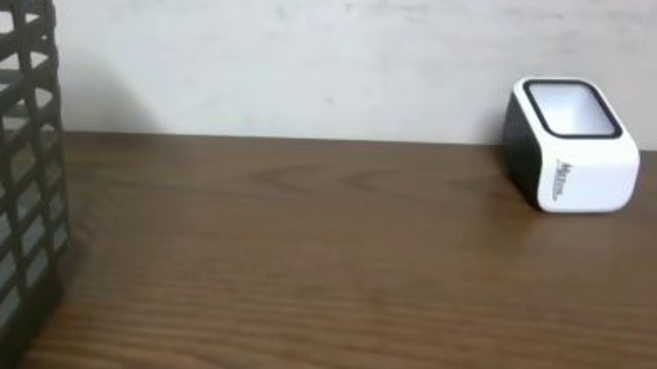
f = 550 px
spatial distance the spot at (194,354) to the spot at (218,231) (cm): 13.5
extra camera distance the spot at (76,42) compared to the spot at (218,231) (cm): 11.4
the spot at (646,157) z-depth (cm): 61.9
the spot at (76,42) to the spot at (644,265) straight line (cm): 55.4
